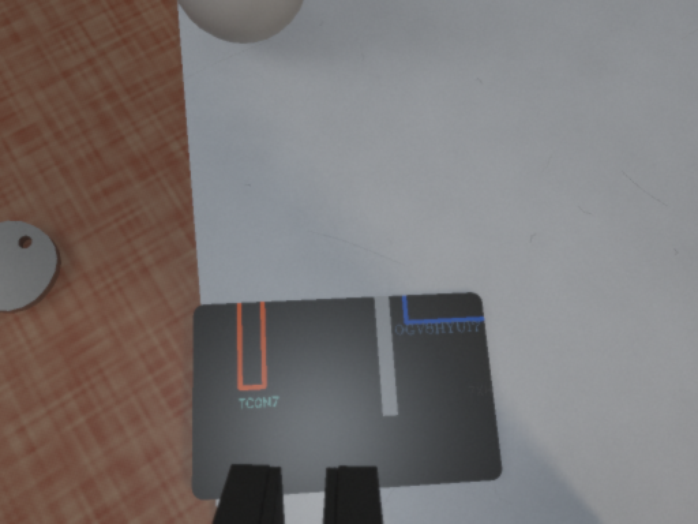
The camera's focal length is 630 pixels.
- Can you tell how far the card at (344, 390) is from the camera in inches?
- 7.1 inches
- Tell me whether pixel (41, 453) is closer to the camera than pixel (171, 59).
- Yes
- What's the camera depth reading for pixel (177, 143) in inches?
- 7.9 inches
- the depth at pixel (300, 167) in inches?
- 7.9 inches
